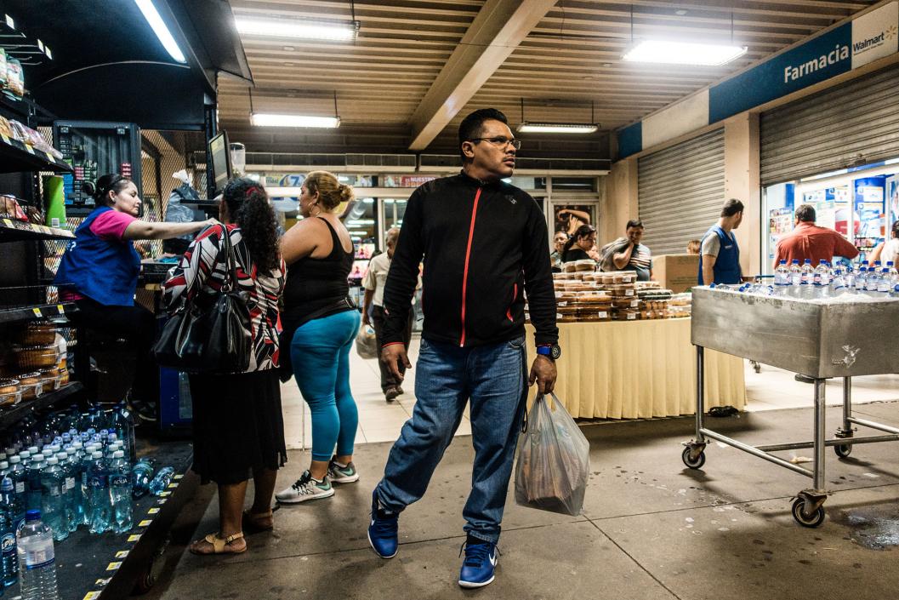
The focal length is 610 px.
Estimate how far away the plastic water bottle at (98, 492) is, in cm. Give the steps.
Edge pixels: (97, 452), (100, 534)
Actual span ~ 32.1 cm
Span in the image = sqrt((100 - 97)**2 + (534 - 452)**2) = 82 px
Distance from the camera = focal length * actual span / span in the image = 610 * 32.1 / 82 = 238.8 cm
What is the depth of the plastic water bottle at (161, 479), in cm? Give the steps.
Edge pixels: (169, 466), (153, 495)
Actual span ~ 15.1 cm
Span in the image = sqrt((169 - 153)**2 + (495 - 466)**2) = 33 px
Distance from the camera = focal length * actual span / span in the image = 610 * 15.1 / 33 = 279.1 cm
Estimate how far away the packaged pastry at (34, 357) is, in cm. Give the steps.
Edge pixels: (15, 359), (59, 355)
Actual span ~ 21.2 cm
Span in the image = sqrt((59 - 15)**2 + (359 - 355)**2) = 44 px
Distance from the camera = focal length * actual span / span in the image = 610 * 21.2 / 44 = 293.9 cm
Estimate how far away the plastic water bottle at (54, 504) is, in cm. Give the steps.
Edge pixels: (49, 458), (58, 541)
Actual span ~ 31.2 cm
Span in the image = sqrt((58 - 49)**2 + (541 - 458)**2) = 83 px
Distance from the camera = focal length * actual span / span in the image = 610 * 31.2 / 83 = 229.3 cm
